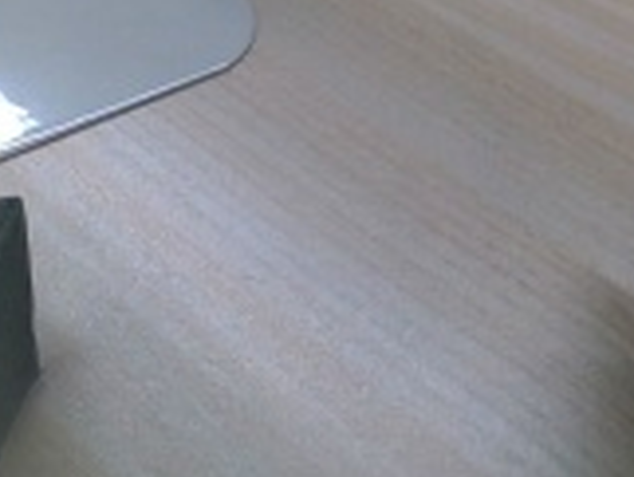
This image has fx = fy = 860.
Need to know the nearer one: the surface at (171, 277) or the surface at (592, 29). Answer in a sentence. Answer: The surface at (171, 277) sits closer.
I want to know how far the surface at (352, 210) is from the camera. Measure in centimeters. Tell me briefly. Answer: Approximately 11.5 centimeters.
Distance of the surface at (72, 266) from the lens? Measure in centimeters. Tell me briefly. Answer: 10.9 centimeters from the camera.
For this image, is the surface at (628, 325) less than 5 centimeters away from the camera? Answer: No.
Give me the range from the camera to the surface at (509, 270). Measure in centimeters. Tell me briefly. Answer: Around 11.2 centimeters.
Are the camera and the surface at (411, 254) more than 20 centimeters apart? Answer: No.
